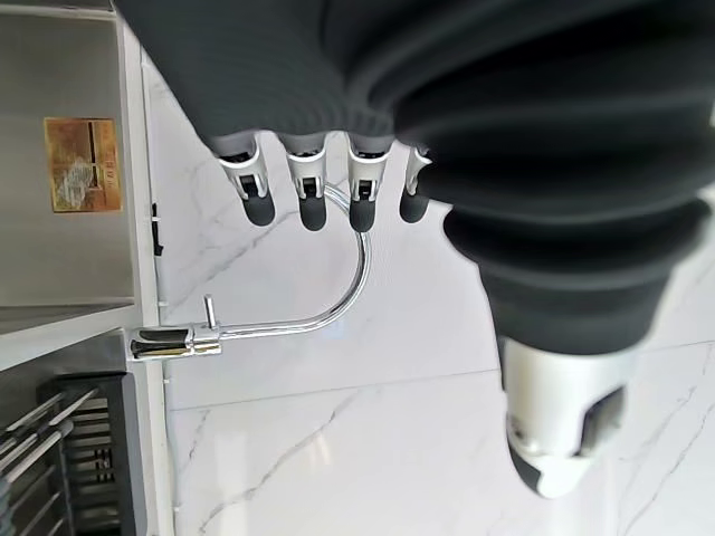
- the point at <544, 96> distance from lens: 4.1 centimeters
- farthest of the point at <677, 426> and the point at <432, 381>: The point at <677, 426>
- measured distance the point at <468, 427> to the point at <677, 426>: 51.9 centimeters
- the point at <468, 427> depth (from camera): 65.9 centimeters
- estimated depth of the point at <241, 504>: 54.1 centimeters
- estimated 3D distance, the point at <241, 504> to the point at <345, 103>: 63.3 centimeters
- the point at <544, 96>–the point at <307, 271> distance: 53.8 centimeters
